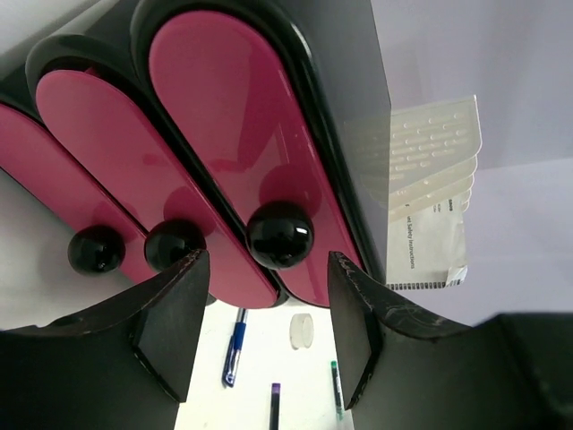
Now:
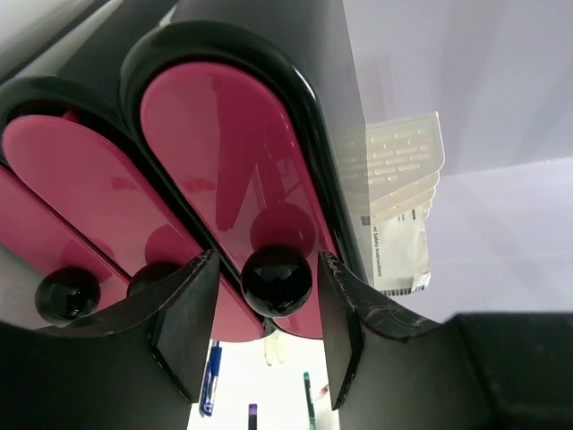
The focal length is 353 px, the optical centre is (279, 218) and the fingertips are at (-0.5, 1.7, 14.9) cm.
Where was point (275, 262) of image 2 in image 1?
[278, 215]
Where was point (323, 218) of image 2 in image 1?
[327, 180]
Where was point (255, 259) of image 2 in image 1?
[260, 212]
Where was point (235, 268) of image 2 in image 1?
[242, 223]
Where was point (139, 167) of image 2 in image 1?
[153, 124]
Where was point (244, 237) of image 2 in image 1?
[252, 193]
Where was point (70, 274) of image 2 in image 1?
[99, 232]
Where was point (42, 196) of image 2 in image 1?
[72, 152]
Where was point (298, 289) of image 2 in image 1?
[300, 244]
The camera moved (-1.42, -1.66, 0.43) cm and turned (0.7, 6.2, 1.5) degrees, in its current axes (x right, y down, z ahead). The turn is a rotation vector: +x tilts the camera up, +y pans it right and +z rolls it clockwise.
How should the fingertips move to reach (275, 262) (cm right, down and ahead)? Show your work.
Match in image 1: (278, 215)
Lens distortion: small
Without the rotation = (278, 215) rotated by (-0.7, -6.2, -1.5) degrees = (240, 220)
Shift in y = 220 - 262 = -42 px
Pixels from centre = 220 - 218 = 2 px
Depth = (focal length * move down - pixels from centre * move ahead) / shift = (353 * (-1.66) - 2 * 0.43) / (-42) = (-585.98 - 0.86) / (-42) = -586.84 / (-42) = 14.0 cm
Right of the camera = (x - centre x) * depth / focal length = (275 - 279) * 14.0 / 353 = -0.2 cm
Down from the camera = (y - centre y) * depth / focal length = (262 - 218) * 14.0 / 353 = 1.7 cm
Offset = (right, down, depth) - fingertips = (-0.2, 1.7, 14.0) - (-0.5, 1.7, 14.9) = (0.3, 0.0, -0.9) cm
If I closed now, would that point be between the fingertips? yes
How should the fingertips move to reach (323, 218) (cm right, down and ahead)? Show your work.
Match in image 1: (327, 180)
Lens distortion: small
Without the rotation = (327, 180) rotated by (-0.7, -6.2, -1.5) degrees = (288, 184)
Shift in x = 288 - 323 = -35 px
Pixels from centre = 288 - 279 = 9 px
Depth = (focal length * move right - pixels from centre * move ahead) / shift = (353 * (-1.42) - 9 * 0.43) / (-35) = (-501.26 - 3.87) / (-35) = -505.13 / (-35) = 14.4 cm
Right of the camera = (x - centre x) * depth / focal length = (323 - 279) * 14.4 / 353 = 1.8 cm
Down from the camera = (y - centre y) * depth / focal length = (218 - 218) * 14.4 / 353 = 0.0 cm
Offset = (right, down, depth) - fingertips = (1.8, 0.0, 14.4) - (-0.5, 1.7, 14.9) = (2.3, -1.7, -0.5) cm
If I closed now, would that point be between the fingertips? maybe
